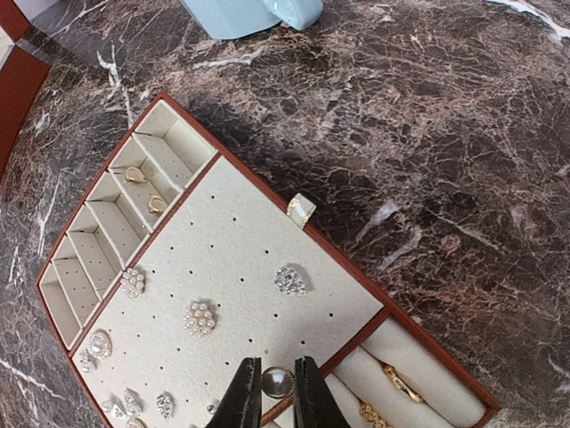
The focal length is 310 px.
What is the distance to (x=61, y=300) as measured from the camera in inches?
6.28

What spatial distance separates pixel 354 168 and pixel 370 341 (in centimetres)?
7.3

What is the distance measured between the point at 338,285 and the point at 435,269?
0.149ft

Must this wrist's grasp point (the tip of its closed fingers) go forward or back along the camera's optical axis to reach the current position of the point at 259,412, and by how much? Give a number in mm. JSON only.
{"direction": "back", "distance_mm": 31}

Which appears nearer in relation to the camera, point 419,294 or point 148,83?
point 419,294

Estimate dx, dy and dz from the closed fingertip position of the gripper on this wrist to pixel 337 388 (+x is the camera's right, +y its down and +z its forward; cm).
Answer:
(2.2, 1.1, 0.3)

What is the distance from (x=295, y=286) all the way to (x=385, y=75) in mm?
110

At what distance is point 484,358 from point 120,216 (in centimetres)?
19.7

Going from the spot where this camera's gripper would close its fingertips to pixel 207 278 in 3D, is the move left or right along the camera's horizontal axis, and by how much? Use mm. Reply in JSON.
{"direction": "left", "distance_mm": 28}

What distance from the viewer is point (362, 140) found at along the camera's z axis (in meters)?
0.133

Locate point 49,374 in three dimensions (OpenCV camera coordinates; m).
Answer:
(-0.182, 0.127, 0.174)

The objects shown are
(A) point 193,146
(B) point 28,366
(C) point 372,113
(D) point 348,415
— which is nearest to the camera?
(D) point 348,415

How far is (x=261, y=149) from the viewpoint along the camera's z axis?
0.148 m

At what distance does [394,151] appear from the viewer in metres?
0.128

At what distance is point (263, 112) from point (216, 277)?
8.7cm

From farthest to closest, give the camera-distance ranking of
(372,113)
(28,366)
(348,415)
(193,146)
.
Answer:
(28,366) → (193,146) → (372,113) → (348,415)

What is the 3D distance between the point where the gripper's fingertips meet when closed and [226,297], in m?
0.035

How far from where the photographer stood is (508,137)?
11.1 cm

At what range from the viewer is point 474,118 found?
11.8 centimetres

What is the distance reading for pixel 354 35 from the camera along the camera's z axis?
0.476ft

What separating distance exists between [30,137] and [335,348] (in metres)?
0.339

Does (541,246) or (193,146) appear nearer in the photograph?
(541,246)

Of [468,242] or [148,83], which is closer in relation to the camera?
[468,242]

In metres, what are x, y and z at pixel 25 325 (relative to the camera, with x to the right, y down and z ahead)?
(-0.221, 0.097, 0.194)

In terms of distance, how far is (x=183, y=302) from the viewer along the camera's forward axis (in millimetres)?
120

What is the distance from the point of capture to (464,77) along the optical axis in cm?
12.2

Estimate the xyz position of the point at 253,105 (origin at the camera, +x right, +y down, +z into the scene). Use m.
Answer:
(-0.012, -0.058, 0.155)
